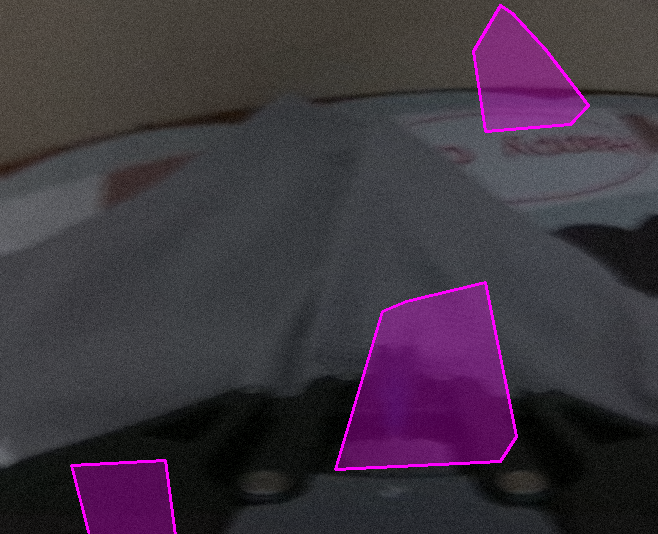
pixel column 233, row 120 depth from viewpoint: 28.3 cm
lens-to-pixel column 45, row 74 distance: 22.0 cm
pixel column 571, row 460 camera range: 6.3 cm
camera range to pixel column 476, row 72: 29.9 cm
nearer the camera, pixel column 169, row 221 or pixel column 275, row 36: Pixel column 169, row 221
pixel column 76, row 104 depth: 24.4 cm
